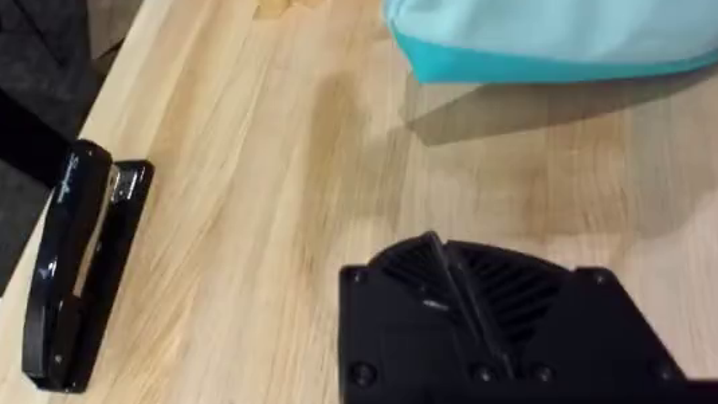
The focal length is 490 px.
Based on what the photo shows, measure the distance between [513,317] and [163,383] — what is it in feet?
0.872

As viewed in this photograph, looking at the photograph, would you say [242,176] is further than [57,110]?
No

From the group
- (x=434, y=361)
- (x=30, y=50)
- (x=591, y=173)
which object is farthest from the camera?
(x=30, y=50)

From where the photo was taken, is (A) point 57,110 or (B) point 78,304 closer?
(B) point 78,304

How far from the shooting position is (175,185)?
15.65 inches

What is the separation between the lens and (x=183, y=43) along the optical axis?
0.476 m

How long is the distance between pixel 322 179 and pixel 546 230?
15.7cm

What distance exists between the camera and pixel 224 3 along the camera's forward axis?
0.488 metres

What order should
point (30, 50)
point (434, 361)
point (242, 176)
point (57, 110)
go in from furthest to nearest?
point (30, 50) → point (57, 110) → point (242, 176) → point (434, 361)

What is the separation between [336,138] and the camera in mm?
378

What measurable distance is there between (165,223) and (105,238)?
47mm

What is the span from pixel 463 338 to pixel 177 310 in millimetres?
265

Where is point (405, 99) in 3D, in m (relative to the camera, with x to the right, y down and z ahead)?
(0.035, -0.078, 0.378)

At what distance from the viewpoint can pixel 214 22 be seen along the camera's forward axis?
0.478 metres

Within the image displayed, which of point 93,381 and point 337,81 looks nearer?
point 93,381

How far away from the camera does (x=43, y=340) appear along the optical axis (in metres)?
0.312

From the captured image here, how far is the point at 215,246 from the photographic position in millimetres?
361

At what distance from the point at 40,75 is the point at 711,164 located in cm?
230.4

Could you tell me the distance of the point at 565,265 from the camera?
0.297 metres

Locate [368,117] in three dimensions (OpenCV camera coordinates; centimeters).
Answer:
(0.7, -6.5, 38.0)

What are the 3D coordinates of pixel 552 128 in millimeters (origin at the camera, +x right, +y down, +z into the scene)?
(129, -49, 339)

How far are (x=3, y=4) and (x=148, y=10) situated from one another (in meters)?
2.446

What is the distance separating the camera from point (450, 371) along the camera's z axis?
4.93 inches
